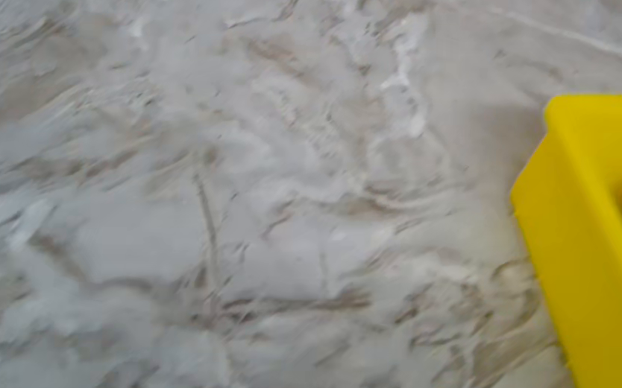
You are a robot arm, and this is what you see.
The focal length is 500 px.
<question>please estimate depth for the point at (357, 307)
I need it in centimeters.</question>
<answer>27.2 cm</answer>
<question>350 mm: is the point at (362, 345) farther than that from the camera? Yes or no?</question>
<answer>no</answer>
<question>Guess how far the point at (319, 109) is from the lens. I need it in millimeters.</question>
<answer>353 mm</answer>
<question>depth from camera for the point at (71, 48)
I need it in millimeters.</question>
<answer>355 mm</answer>
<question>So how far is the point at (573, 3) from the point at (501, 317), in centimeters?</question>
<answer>34.7 cm</answer>
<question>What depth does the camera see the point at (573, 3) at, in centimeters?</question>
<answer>47.8 cm</answer>
